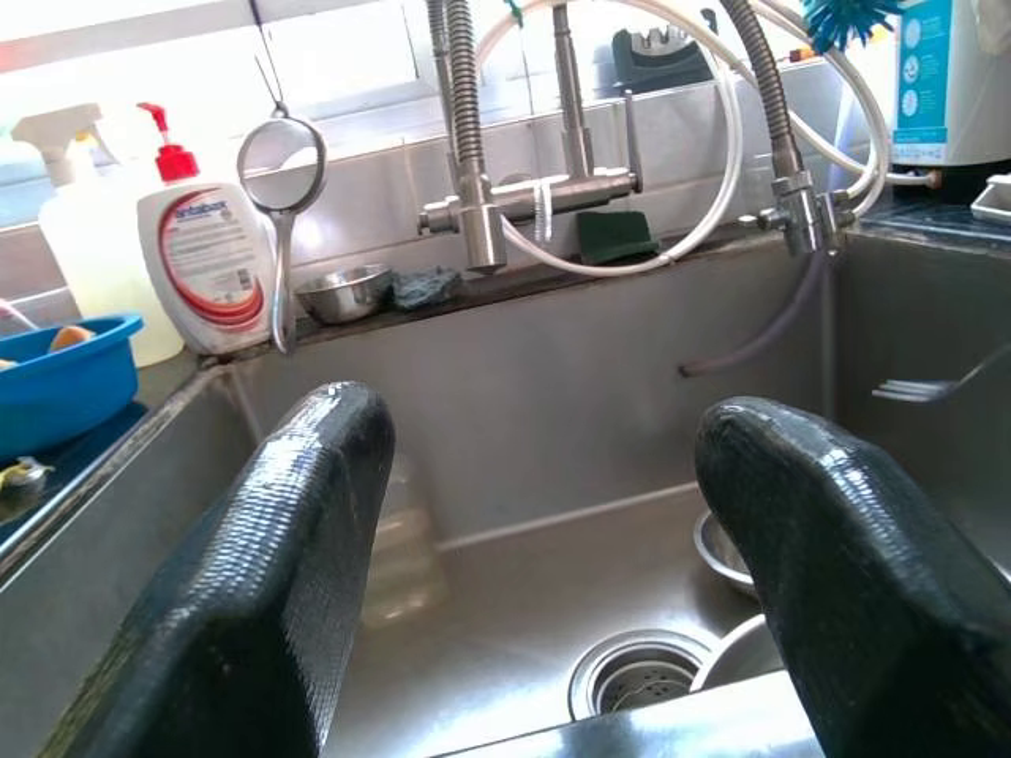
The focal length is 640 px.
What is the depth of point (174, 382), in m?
0.465
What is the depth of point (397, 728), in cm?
42.2
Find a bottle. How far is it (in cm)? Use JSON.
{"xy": [206, 240], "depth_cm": 48.6}
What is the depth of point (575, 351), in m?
0.548
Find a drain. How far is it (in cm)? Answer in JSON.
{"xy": [648, 667], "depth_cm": 43.7}
